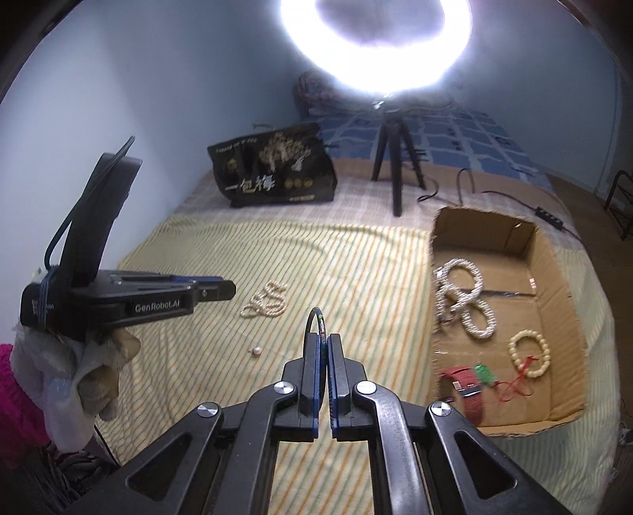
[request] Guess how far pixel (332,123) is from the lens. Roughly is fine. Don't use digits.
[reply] eighty-eight centimetres
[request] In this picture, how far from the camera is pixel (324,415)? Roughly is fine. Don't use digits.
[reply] twenty-one centimetres
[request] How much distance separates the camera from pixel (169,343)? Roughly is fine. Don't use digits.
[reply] twenty-nine centimetres
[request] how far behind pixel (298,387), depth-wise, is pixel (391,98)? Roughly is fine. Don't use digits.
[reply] twenty-two centimetres
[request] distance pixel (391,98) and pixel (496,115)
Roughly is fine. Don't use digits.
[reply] one hundred forty centimetres
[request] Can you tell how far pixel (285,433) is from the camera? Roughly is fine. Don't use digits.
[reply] six centimetres
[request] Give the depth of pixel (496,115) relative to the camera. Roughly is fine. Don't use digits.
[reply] ninety-seven centimetres
